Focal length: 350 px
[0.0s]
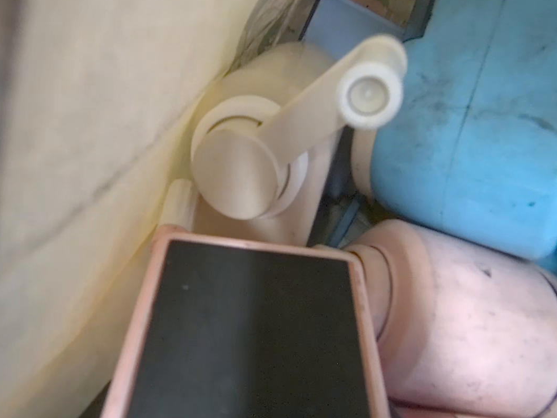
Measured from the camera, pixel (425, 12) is 12 cm away.
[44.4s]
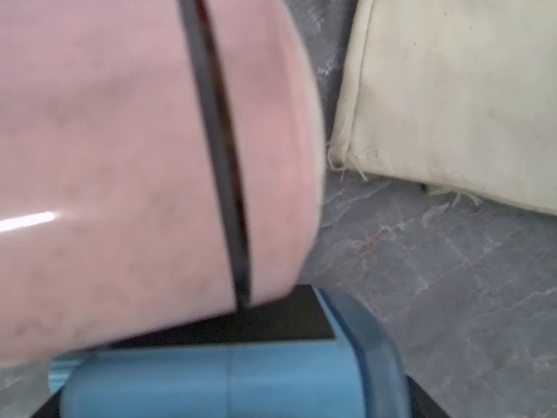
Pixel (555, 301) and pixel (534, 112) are 6 cm apart.
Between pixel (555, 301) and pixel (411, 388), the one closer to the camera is pixel (411, 388).
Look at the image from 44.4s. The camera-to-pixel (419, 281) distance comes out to 14 cm.
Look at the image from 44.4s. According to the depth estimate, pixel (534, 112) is 14 cm from the camera.
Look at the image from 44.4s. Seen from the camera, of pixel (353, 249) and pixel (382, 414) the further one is pixel (353, 249).
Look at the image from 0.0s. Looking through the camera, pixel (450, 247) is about 11 cm away.
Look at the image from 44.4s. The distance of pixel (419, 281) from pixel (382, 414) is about 8 cm.
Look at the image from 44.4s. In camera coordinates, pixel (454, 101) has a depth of 13 cm.
